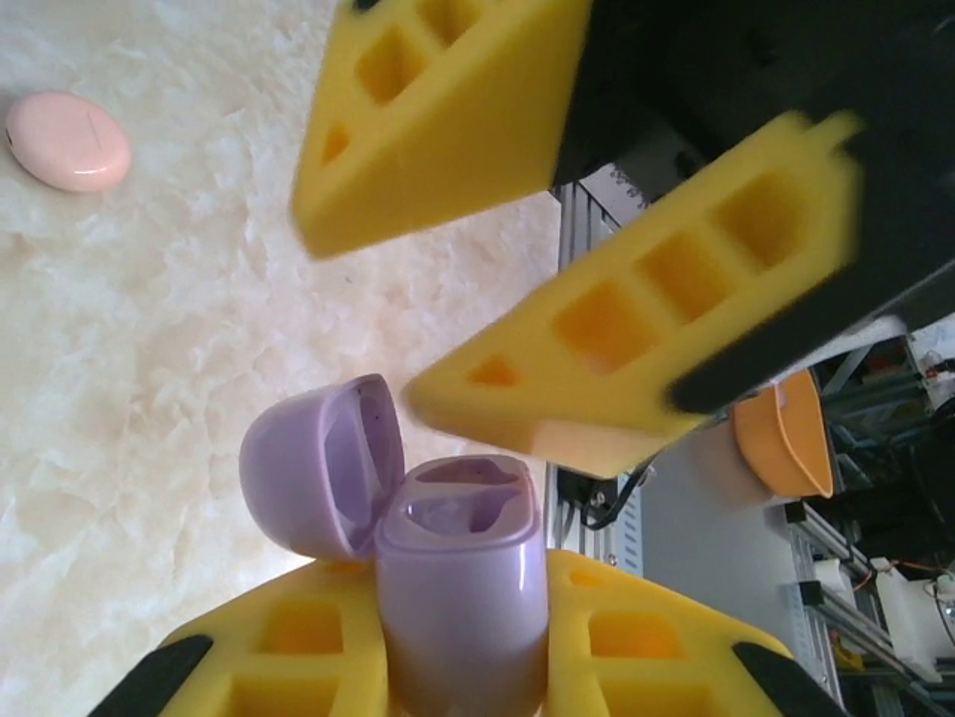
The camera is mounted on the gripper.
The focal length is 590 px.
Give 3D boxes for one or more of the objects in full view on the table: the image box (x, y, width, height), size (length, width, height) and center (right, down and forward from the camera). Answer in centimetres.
- pink oval case: [6, 91, 125, 102], [4.6, 4.2, 2.2], [-19.3, -9.8, 27.1] cm

